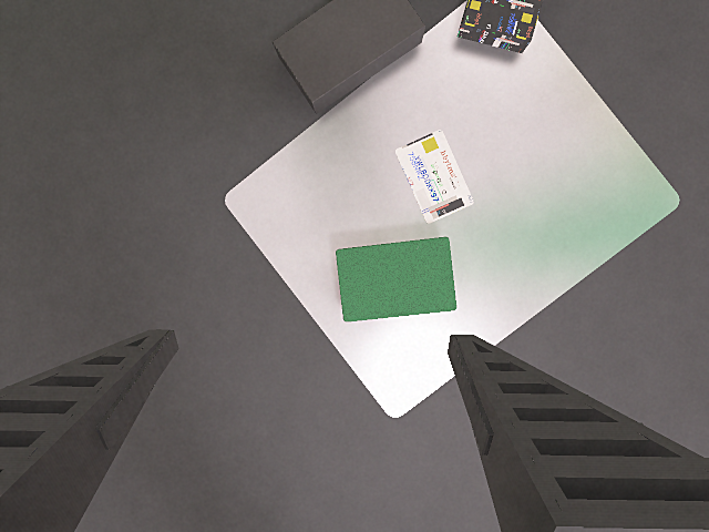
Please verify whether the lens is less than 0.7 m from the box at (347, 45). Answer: Yes.
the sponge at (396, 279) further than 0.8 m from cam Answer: No.
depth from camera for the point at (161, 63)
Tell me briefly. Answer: It's roughly 0.380 m from the lens.
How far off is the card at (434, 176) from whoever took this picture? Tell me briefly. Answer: I'd say 0.368 m.
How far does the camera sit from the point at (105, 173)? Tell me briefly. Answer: Approximately 0.384 m.
